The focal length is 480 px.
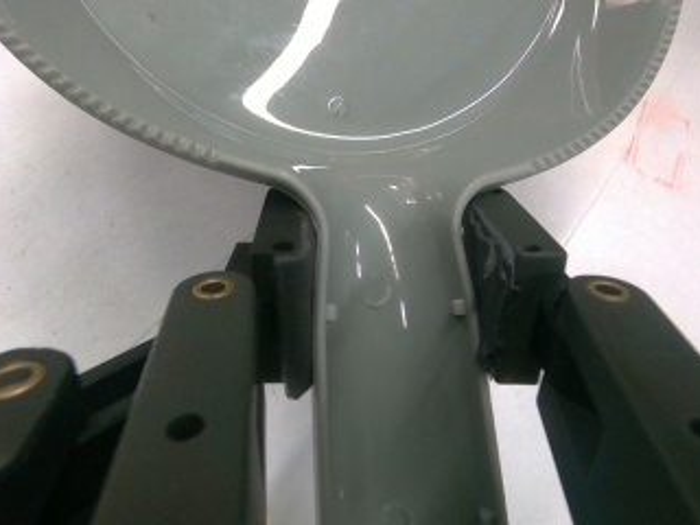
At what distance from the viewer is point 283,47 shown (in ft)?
0.39

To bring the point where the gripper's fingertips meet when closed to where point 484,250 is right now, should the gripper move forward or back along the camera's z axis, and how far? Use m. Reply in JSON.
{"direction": "back", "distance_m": 0.018}

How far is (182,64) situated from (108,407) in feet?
0.26

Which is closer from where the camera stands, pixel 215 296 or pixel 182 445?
pixel 182 445

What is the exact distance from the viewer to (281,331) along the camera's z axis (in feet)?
0.27

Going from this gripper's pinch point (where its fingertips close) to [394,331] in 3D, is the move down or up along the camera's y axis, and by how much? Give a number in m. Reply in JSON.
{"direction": "down", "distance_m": 0.018}

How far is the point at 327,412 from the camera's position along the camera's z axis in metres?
0.09

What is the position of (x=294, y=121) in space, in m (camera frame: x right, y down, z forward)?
(-0.014, -0.035, 0.117)

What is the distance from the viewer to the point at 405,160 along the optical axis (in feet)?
0.37

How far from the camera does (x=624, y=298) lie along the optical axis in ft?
0.25

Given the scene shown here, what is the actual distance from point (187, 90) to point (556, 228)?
14.5 cm

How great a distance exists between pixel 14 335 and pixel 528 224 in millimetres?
150

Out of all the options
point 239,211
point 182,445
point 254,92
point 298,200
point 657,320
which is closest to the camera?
point 182,445

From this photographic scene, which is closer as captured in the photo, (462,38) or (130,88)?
(130,88)

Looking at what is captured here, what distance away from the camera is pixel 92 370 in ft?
0.24

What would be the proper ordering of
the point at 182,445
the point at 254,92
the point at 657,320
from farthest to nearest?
the point at 254,92 > the point at 657,320 > the point at 182,445

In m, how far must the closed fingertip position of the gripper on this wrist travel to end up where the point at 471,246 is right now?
0.02

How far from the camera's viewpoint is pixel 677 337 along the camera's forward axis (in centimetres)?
6.8

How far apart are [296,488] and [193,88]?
4.48 inches

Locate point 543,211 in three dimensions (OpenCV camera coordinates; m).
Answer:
(0.078, -0.021, 0.190)

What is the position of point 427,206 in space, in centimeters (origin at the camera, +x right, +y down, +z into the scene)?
(1.7, -1.2, 10.2)

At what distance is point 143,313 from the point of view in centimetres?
15.3

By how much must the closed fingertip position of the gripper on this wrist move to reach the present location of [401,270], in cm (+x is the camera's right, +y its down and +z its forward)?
(0.5, 0.6, -1.1)

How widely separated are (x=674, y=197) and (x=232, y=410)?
217 millimetres

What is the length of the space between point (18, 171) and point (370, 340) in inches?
5.76

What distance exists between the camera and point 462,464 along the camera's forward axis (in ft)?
0.27

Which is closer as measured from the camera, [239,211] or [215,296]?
[215,296]
